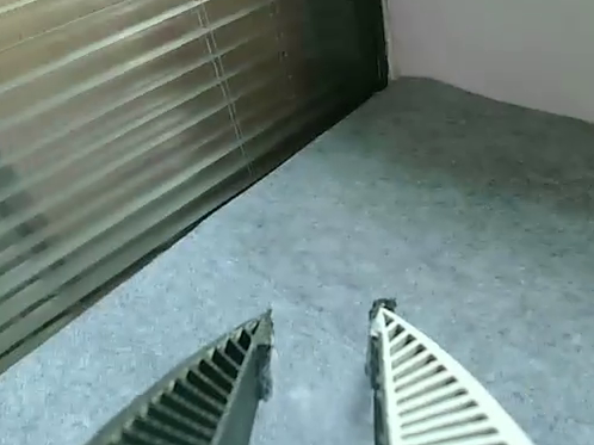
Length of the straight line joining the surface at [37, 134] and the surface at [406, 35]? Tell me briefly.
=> Approximately 372 mm.
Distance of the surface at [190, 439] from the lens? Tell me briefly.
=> Roughly 91 mm from the viewpoint.
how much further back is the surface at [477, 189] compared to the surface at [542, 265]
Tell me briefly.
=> Looks like 70 mm.
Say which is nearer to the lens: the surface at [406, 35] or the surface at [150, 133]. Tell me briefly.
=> It's the surface at [150, 133].
